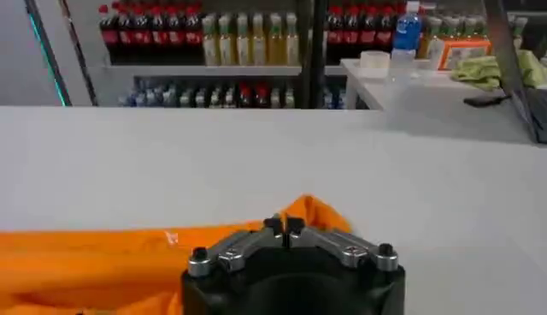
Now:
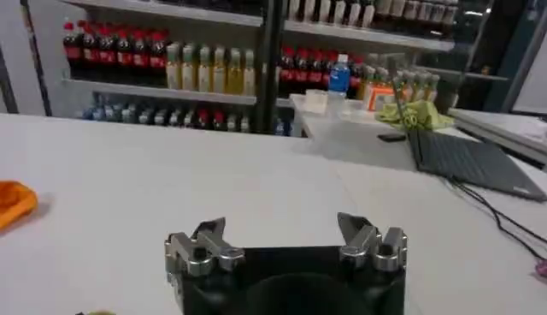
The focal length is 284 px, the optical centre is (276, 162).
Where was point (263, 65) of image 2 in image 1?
[308, 29]
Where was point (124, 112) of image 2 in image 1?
[165, 95]
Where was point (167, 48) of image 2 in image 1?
[203, 21]
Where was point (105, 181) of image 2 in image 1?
[147, 181]
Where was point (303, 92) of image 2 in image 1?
[357, 56]
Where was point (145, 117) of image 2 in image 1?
[186, 98]
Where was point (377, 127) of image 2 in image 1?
[459, 90]
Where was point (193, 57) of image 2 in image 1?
[230, 28]
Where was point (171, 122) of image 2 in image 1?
[212, 102]
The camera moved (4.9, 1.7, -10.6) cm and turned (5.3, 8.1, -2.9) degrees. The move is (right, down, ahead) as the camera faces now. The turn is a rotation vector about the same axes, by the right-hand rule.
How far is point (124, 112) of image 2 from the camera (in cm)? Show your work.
Match in image 1: (165, 95)
Lens distortion: small
With the camera's turn undone = (165, 95) rotated by (-5.3, -8.1, 2.9) degrees = (122, 112)
Parallax in x = 122 - 124 = -2 px, too small to triangulate
Estimated depth: about 137.8 cm
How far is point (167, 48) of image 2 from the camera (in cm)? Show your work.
Match in image 1: (203, 21)
Lens distortion: small
With the camera's turn undone = (203, 21) rotated by (-5.3, -8.1, 2.9) degrees = (169, 42)
Parallax in y = 42 - 48 = -6 px, too small to triangulate
Estimated depth: about 131.0 cm
